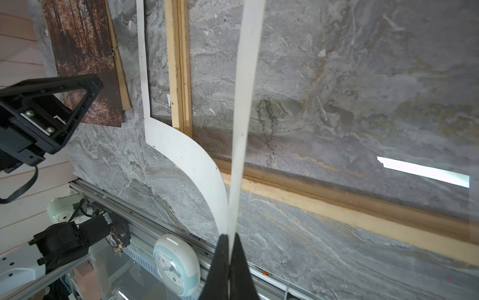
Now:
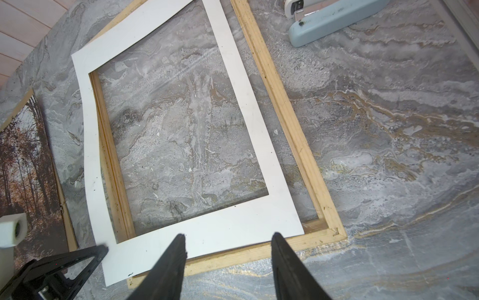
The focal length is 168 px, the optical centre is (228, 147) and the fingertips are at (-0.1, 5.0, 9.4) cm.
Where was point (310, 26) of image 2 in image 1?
out of view
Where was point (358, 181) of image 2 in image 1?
out of view
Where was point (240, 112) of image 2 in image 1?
out of view
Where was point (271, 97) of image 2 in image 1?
out of view
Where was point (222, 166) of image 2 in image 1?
[402, 66]
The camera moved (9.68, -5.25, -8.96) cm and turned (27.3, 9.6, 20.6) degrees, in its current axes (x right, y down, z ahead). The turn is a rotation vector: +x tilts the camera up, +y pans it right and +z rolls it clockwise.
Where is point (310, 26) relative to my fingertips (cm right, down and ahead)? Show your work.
Same point in image 1: out of view, so can't triangulate
Depth ≈ 19.2 cm
Right of the camera ≈ 9.6 cm
Down from the camera ≈ -12.9 cm
From the fingertips = (right, down, depth) − fingertips = (9.6, -12.9, 19.2) − (-0.1, 5.0, 9.4) = (9.7, -17.9, 9.8) cm
Between the fingers? no
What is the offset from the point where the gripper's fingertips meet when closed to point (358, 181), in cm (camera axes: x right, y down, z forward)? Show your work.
Same point in image 1: out of view, so can't triangulate
Depth ≈ 19.4 cm
Right of the camera ≈ 15.2 cm
Down from the camera ≈ 3.7 cm
From the fingertips = (right, down, depth) − fingertips = (15.2, 3.7, 19.4) − (-0.1, 5.0, 9.4) = (15.3, -1.3, 10.0) cm
Between the fingers? no
